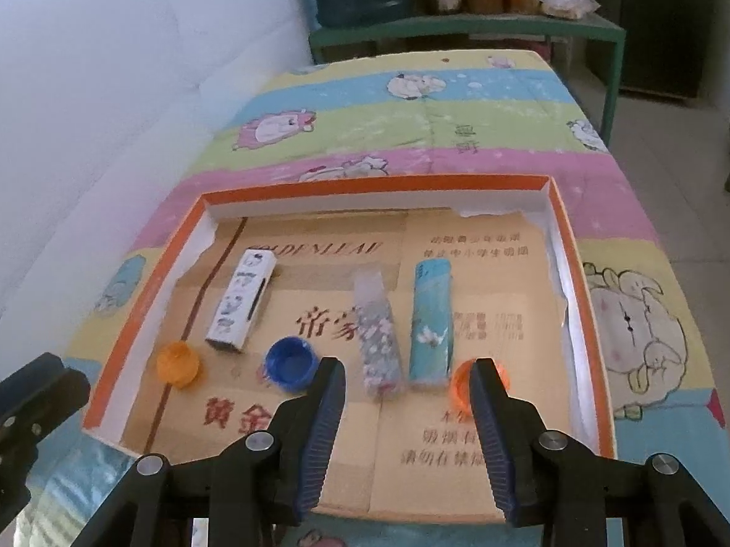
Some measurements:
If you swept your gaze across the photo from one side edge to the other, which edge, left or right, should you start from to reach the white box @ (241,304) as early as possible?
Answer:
left
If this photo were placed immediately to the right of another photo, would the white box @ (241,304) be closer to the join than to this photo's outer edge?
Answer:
yes
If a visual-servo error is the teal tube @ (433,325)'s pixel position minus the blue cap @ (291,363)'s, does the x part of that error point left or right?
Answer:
right
